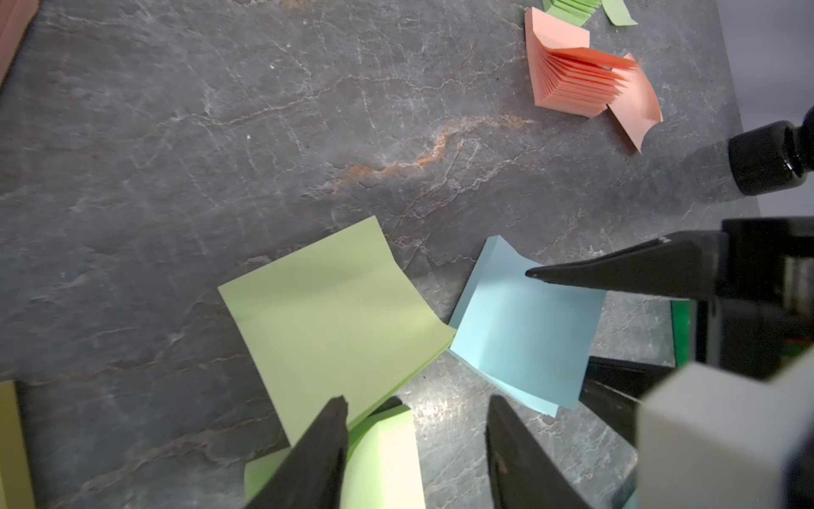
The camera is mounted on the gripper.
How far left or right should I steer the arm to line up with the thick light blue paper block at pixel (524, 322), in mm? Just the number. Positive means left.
-63
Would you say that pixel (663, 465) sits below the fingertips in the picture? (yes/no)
yes
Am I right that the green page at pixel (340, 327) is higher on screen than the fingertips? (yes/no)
yes
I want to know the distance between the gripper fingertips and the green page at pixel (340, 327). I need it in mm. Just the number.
49
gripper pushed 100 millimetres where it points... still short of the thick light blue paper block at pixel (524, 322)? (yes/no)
no
